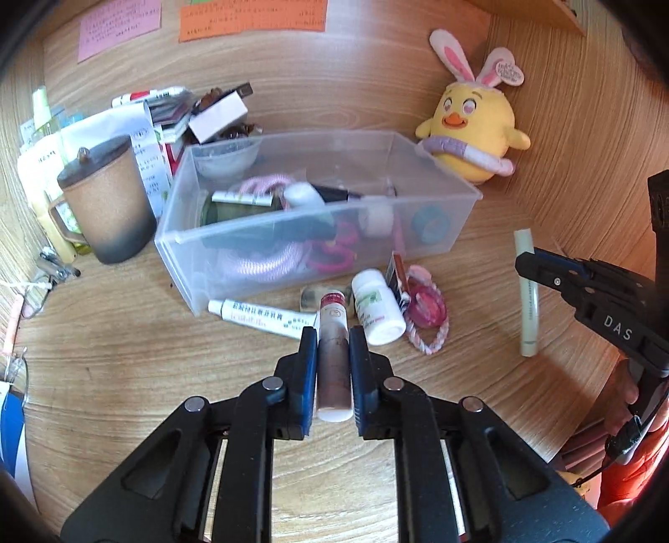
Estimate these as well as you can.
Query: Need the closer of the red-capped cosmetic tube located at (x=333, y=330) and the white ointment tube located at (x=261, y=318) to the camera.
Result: the red-capped cosmetic tube
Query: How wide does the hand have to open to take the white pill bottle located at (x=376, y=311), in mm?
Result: 28 millimetres
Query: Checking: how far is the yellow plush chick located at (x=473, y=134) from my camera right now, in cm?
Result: 29.7 centimetres
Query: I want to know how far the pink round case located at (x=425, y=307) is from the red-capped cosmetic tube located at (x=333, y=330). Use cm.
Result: 9.4 centimetres
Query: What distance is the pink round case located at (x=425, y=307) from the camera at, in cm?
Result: 18.2 centimetres
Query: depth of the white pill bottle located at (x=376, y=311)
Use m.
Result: 0.163 metres
